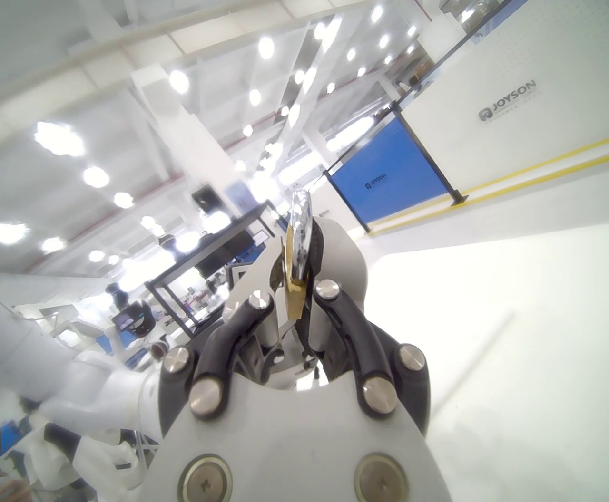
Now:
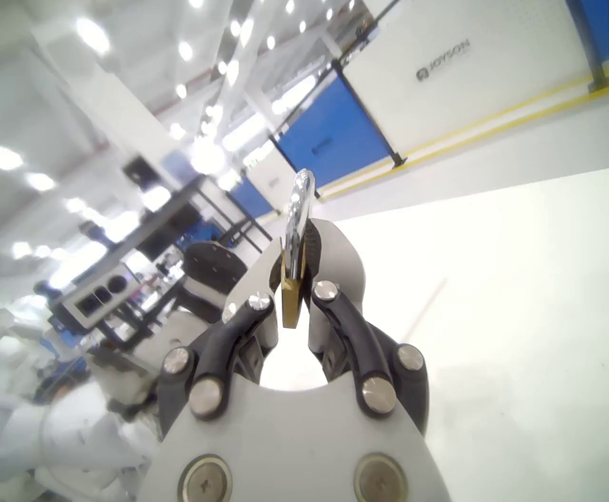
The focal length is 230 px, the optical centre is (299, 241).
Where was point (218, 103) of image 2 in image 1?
[278, 141]
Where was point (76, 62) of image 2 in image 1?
[166, 103]
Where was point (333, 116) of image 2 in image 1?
[388, 153]
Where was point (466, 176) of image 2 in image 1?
[535, 218]
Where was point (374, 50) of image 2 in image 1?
[433, 91]
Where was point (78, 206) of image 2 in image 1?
[150, 224]
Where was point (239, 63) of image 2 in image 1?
[300, 107]
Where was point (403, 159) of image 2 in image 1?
[464, 197]
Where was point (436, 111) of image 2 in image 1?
[499, 150]
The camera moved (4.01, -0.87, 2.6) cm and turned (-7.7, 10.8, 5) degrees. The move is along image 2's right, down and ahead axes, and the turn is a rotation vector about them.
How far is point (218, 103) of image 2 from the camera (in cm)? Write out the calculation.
Same point in image 1: (278, 141)
Lens distortion: small
With the camera's turn undone = (278, 141) rotated by (7.7, -10.8, -5) degrees = (218, 101)
Disparity in y = 101 − 103 = -2 px, too small to triangulate
Estimated depth ≈ 469.5 cm
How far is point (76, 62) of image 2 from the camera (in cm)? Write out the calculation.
Same point in image 1: (166, 103)
Lens distortion: too large to triangulate
Estimated depth ≈ 232.5 cm
